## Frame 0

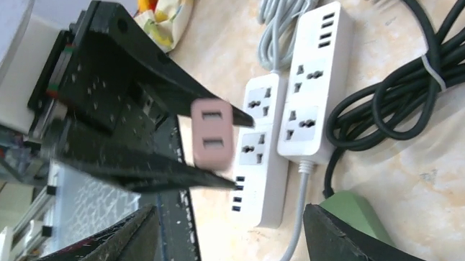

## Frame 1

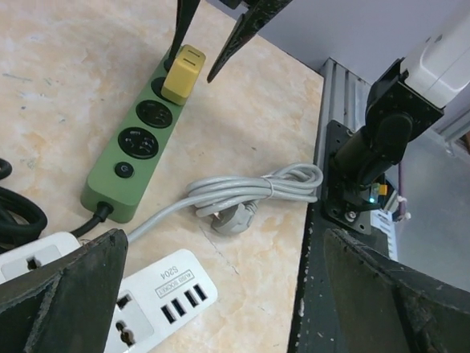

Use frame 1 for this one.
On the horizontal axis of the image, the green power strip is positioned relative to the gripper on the left.
